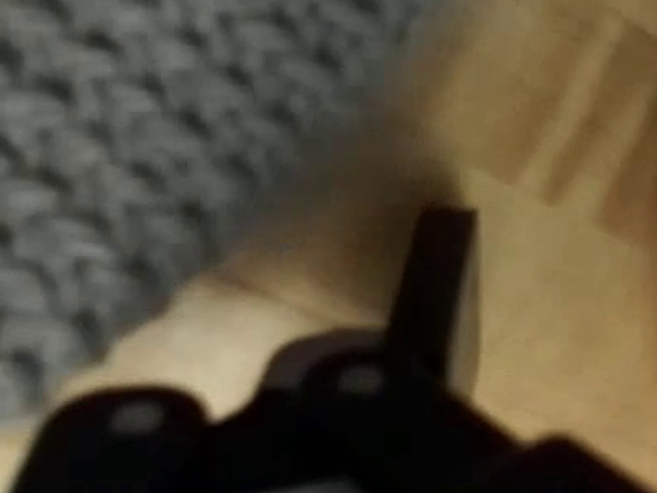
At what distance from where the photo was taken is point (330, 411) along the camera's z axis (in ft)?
0.372

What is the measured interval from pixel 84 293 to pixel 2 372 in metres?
0.010

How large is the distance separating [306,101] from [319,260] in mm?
34

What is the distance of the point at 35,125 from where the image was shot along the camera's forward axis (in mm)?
124

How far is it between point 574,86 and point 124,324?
2.50 inches

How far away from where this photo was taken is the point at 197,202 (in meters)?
0.125

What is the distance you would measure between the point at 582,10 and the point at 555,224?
0.029 metres

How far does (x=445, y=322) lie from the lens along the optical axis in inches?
5.01

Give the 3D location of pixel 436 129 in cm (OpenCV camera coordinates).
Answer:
(1.3, -1.5, 15.0)

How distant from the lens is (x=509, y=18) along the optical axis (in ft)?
0.483

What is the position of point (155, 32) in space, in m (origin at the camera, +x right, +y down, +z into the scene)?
(-0.016, -0.021, 0.122)

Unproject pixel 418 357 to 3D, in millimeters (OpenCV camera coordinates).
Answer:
(9, 11, 123)

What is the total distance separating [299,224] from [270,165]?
1.06 inches

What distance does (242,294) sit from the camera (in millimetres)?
153

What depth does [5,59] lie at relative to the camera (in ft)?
0.402

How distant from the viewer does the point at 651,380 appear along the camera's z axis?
172 mm

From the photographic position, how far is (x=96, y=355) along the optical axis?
0.418ft
